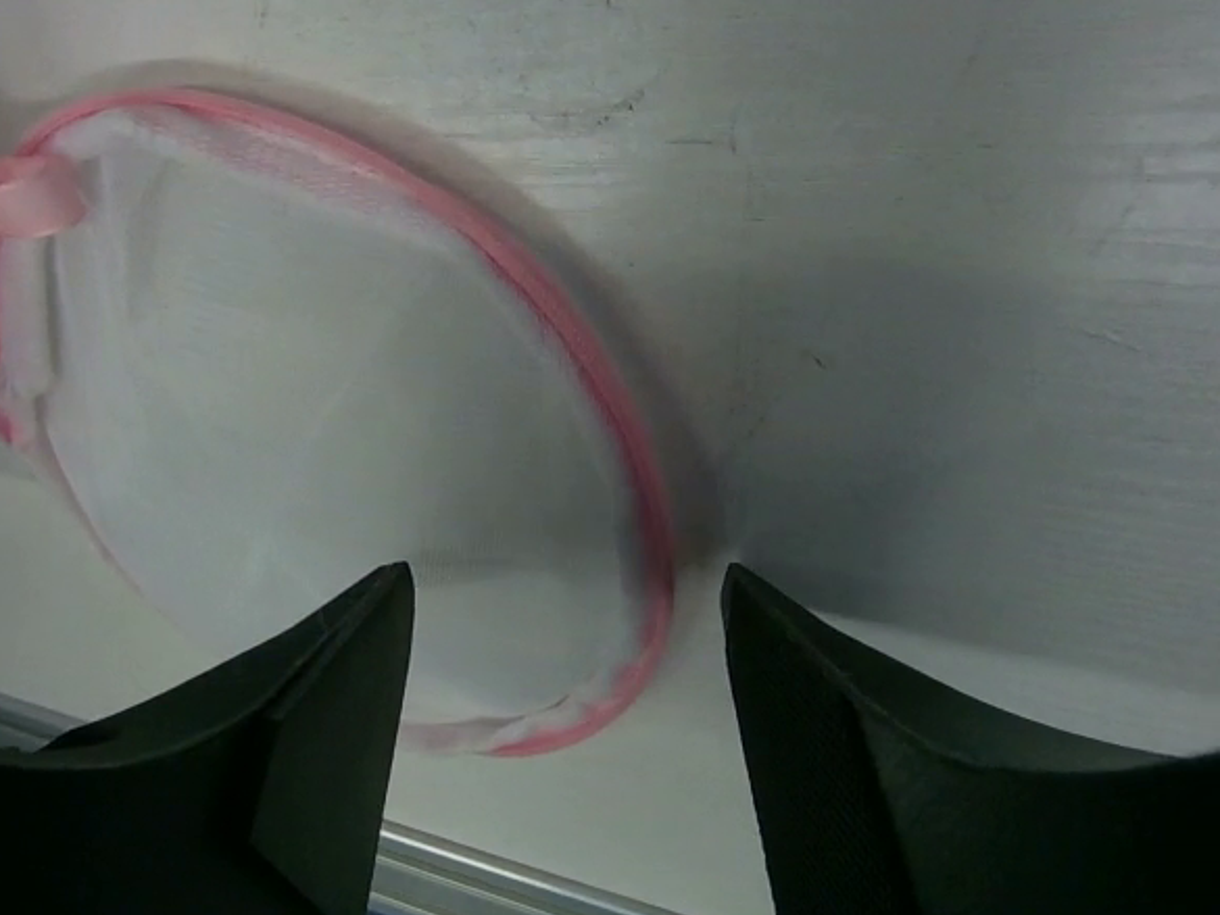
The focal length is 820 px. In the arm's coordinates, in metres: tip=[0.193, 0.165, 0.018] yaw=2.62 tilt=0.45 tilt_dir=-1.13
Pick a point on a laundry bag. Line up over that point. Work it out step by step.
Laundry bag: pixel (286, 369)
Where the gripper would land: (578, 522)
Offset right in the image ~ -0.060 m
Offset up in the image ~ 0.021 m
Image right, in the arm's axes = (cos(yaw), sin(yaw)) = (cos(2.62), sin(2.62)) = (-0.867, 0.498)
Image up, in the arm's axes = (-sin(yaw), cos(yaw)) = (-0.498, -0.867)
Move = offset right * image right + offset up * image up = -0.060 * (-0.867, 0.498) + 0.021 * (-0.498, -0.867) = (0.042, -0.048) m
New position = tip + move = (0.193, 0.165) + (0.042, -0.048) = (0.235, 0.117) m
Length of the move = sqrt(0.042**2 + (-0.048)**2) = 0.064 m
Lined up already (within 0.02 m)? 0.064 >= 0.02, so no
